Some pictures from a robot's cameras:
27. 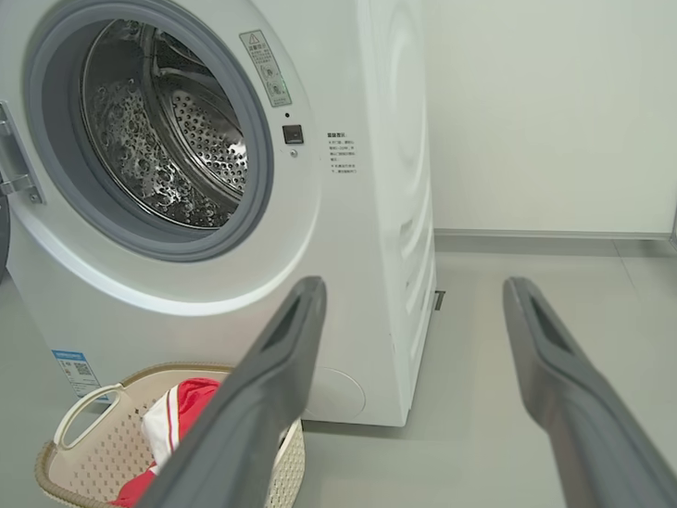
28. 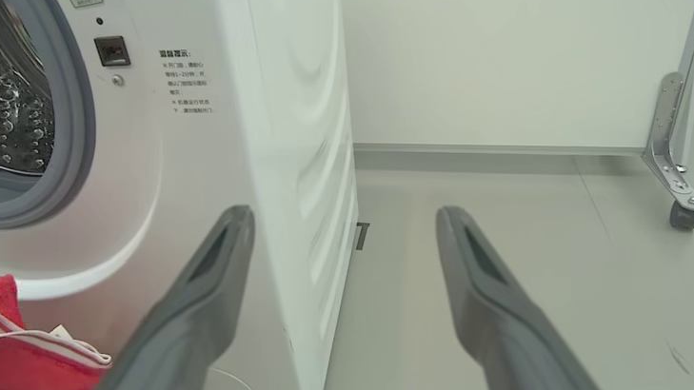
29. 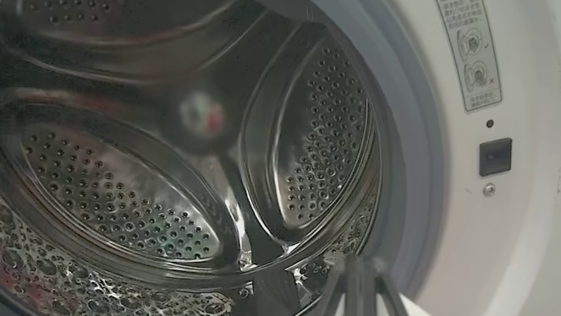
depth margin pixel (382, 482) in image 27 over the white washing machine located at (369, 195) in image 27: 9.9 centimeters
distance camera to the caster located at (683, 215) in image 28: 77.8 centimeters
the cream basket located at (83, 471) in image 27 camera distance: 57.3 centimeters
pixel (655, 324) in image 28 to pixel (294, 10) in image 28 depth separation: 19.9 centimeters
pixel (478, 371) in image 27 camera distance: 76.0 centimeters
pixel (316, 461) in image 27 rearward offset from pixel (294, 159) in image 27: 12.6 centimeters
